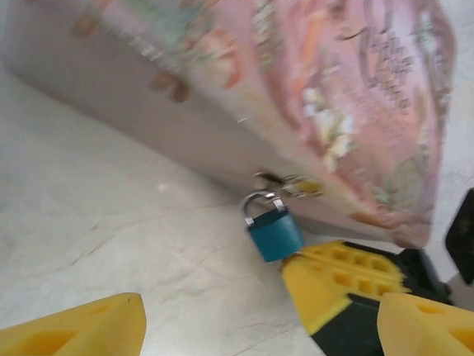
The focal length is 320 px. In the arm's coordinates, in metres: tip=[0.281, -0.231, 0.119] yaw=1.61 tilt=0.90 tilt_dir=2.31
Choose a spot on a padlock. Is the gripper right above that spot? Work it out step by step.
Padlock: at (275, 234)
Going straight down, the gripper lands at: (123, 267)
Error right in the picture ≈ 0.055 m
Error up in the picture ≈ 0.017 m
Picture right, in the arm's axes = (cos(yaw), sin(yaw)) = (cos(1.61), sin(1.61)) = (-0.039, 0.999)
Picture up, in the arm's axes = (-sin(yaw), cos(yaw)) = (-0.999, -0.039)
Move = error right × picture right + error up × picture up = 0.055 × (-0.039, 0.999) + 0.017 × (-0.999, -0.039) = (-0.019, 0.054) m
Target = tip + move = (0.281, -0.231) + (-0.019, 0.054) = (0.262, -0.177) m
Distance to move = √((-0.019)² + 0.054²) = 0.057 m
Lined up (within 0.02 m)? 0.057 ≥ 0.02, so no
